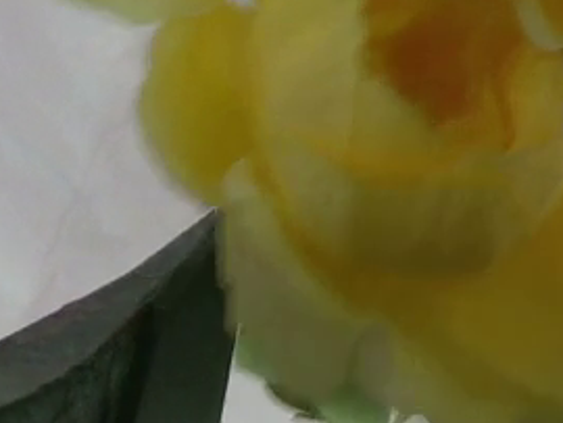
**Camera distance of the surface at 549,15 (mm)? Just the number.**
77

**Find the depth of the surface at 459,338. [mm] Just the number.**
80

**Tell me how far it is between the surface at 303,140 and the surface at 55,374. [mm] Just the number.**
31

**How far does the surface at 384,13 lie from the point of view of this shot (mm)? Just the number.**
80

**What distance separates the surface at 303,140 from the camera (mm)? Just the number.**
83

